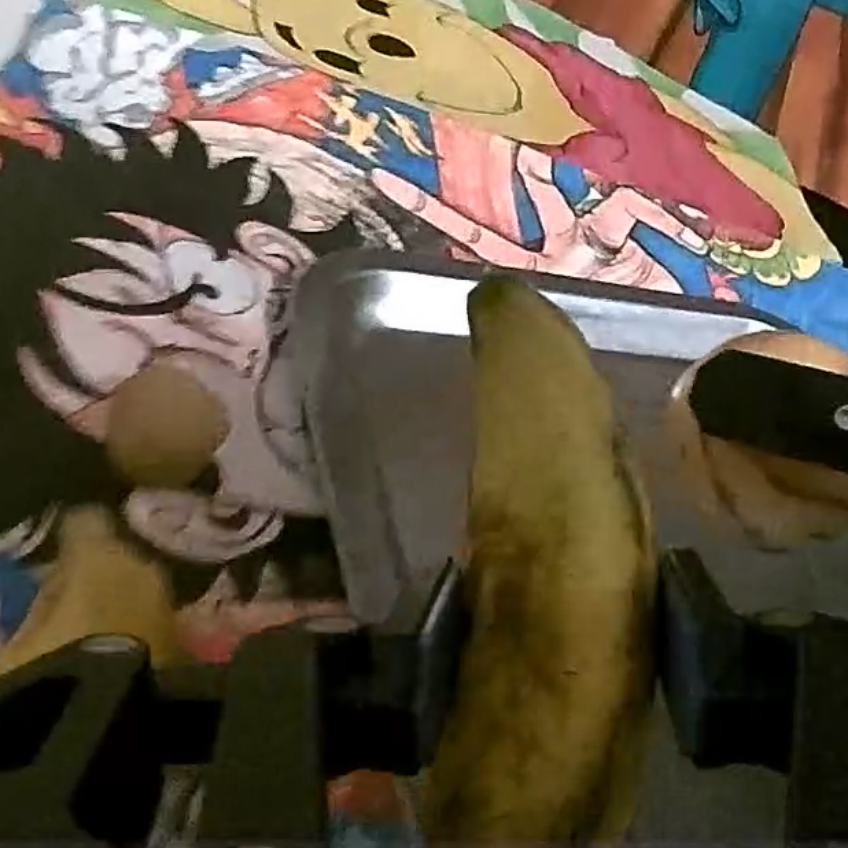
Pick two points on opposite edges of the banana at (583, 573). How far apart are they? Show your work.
Physical size ≈ 2.5 cm
Endpoints: (467, 563), (653, 580)
Size in the image = √((653 − 467)² + (580 − 563)²) = 187 px
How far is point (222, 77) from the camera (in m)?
0.341
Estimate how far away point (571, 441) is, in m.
0.143
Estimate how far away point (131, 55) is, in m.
0.333
